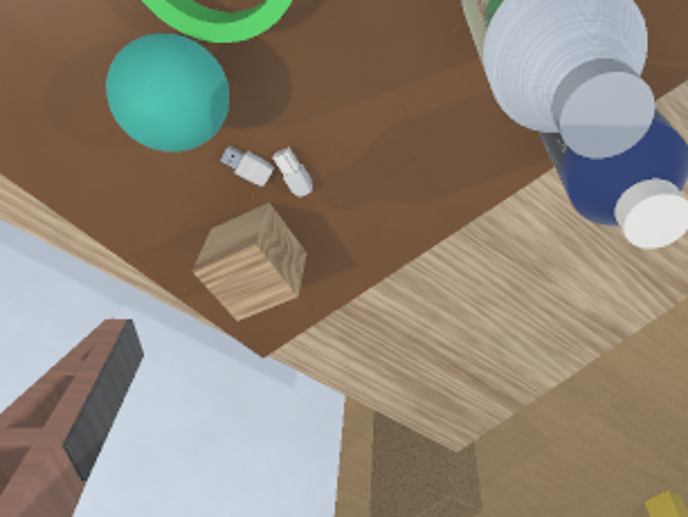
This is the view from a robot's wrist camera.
(1) Report the depth value at the bottle at 558,43. Roughly is fine. Reply in plain English.
Solution: I'd say 0.19 m.
(2) If I'm looking through this camera, how far away is the USB stick at 248,165? Roughly is fine. Reply in plain English.
Solution: About 0.39 m.
(3) Is it the spot at pixel 585,41 or the ball at 167,93 that's closer to the camera? Reply in plain English.
Solution: I'd say the spot at pixel 585,41.
(4) Distance from the bottle at 558,43 to the ball at 167,93? Roughly is fine. Reply in plain English.
Solution: It's about 0.20 m.
(5) Which one is closer up, the spot at pixel 169,452 or the plug at 293,171? Reply in plain English.
Solution: The plug at 293,171 is closer.
